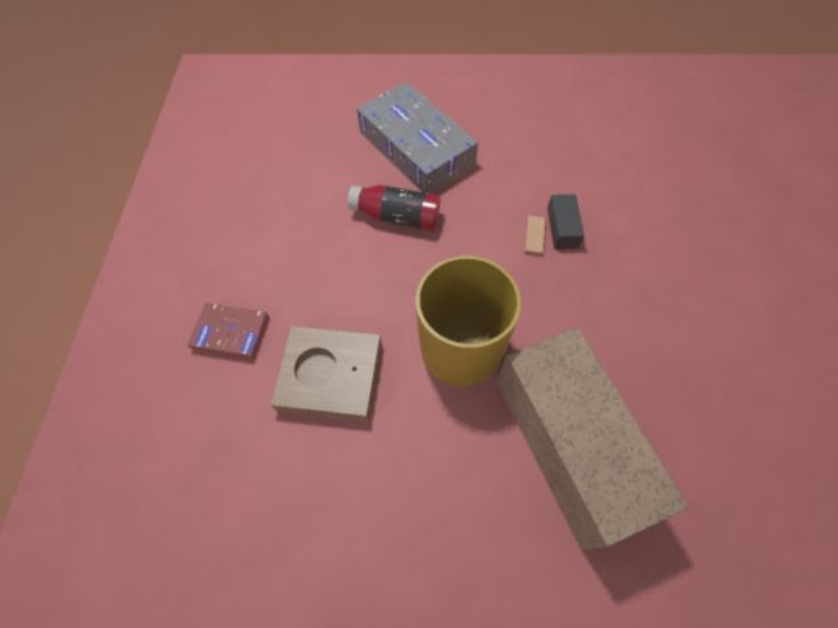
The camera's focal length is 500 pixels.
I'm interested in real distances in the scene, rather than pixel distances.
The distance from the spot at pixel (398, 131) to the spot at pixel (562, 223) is 24.3 cm.
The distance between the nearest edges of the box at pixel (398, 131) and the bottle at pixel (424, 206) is 1.9 cm.
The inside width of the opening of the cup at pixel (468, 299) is 8.9 cm.
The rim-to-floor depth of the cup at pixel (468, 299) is 10.8 cm.
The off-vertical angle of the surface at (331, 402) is 90°.
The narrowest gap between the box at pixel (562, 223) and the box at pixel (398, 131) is 11.5 cm.
